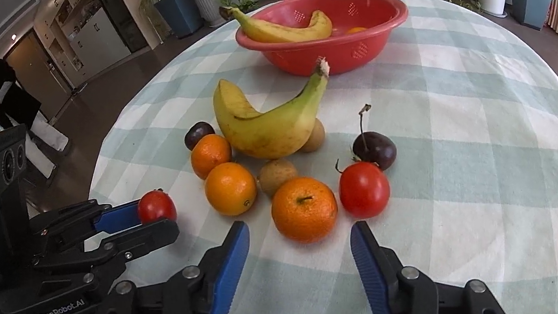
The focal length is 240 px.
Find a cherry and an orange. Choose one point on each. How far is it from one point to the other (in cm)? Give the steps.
Cherry: at (375, 150), depth ~ 14.5 cm
Orange: at (304, 209), depth ~ 12.5 cm
Difference in the image plane ~ 5.5 cm
Depth difference = 14.5 - 12.5 = 2.0 cm
Total distance = sqrt(difference in the image plane**2 + depth difference**2) = sqrt(5.5**2 + 2.0**2) = 5.9 cm
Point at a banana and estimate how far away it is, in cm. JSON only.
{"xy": [286, 30], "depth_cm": 22.1}
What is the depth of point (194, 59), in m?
0.363
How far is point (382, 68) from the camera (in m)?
0.221
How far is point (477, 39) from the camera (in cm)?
22.4
